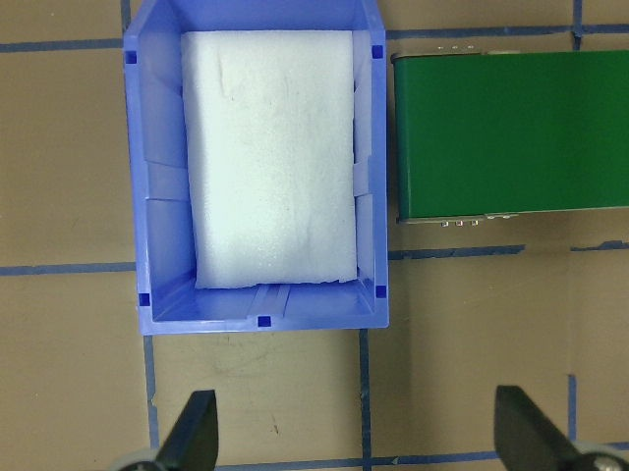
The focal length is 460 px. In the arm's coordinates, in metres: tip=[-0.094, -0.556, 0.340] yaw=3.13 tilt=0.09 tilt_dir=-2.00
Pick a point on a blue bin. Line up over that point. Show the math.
Blue bin: at (171, 308)
Spot straight below the gripper: (320, 282)
Offset right in the image: about -0.134 m
Offset up in the image: about -0.011 m
Image right, in the arm's axes = (cos(yaw), sin(yaw)) = (cos(3.13), sin(3.13)) = (-1.000, 0.012)
Image up, in the arm's axes = (-sin(yaw), cos(yaw)) = (-0.012, -1.000)
Move = offset right * image right + offset up * image up = -0.134 * (-1.000, 0.012) + (-0.011) * (-0.012, -1.000) = (0.134, 0.009) m
New position = tip + move = (-0.094, -0.556) + (0.134, 0.009) = (0.040, -0.547) m
Length of the move = sqrt(0.134^2 + 0.009^2) = 0.134 m
Lined up before the move (within 0.02 m)? 0.134 >= 0.02, so no
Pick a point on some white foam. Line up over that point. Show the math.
White foam: at (269, 93)
Spot straight below the gripper: (320, 282)
Offset right in the image: about -0.048 m
Offset up in the image: about 0.194 m
Image right, in the arm's axes = (cos(yaw), sin(yaw)) = (cos(3.13), sin(3.13)) = (-1.000, 0.012)
Image up, in the arm's axes = (-sin(yaw), cos(yaw)) = (-0.012, -1.000)
Move = offset right * image right + offset up * image up = -0.048 * (-1.000, 0.012) + 0.194 * (-0.012, -1.000) = (0.046, -0.195) m
New position = tip + move = (-0.094, -0.556) + (0.046, -0.195) = (-0.048, -0.751) m
Length of the move = sqrt(0.046^2 + (-0.195)^2) = 0.200 m
Lined up before the move (within 0.02 m)? 0.200 >= 0.02, so no
